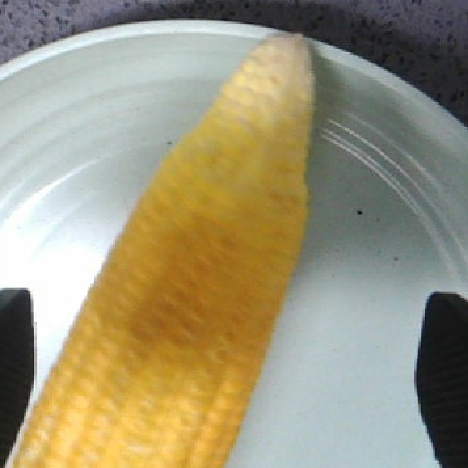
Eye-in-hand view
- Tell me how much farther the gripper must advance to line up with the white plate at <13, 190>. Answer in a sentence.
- The gripper's remaining advance to be level with the white plate at <13, 190> is 6.5 centimeters.
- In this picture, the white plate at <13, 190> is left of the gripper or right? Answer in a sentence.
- In this image, the white plate at <13, 190> sits on the gripper's left.
